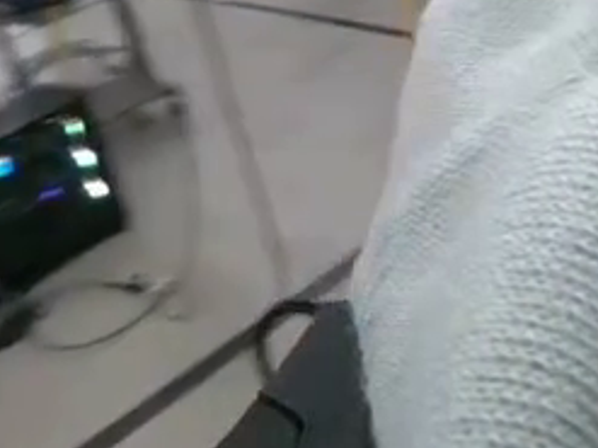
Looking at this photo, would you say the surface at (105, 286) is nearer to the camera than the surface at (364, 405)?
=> no
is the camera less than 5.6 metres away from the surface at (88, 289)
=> yes
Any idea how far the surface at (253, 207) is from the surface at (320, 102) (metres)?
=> 0.78 metres
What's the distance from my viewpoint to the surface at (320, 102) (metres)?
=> 3.18 metres
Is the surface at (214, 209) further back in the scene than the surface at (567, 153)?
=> yes
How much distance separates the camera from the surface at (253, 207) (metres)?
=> 2.58 metres
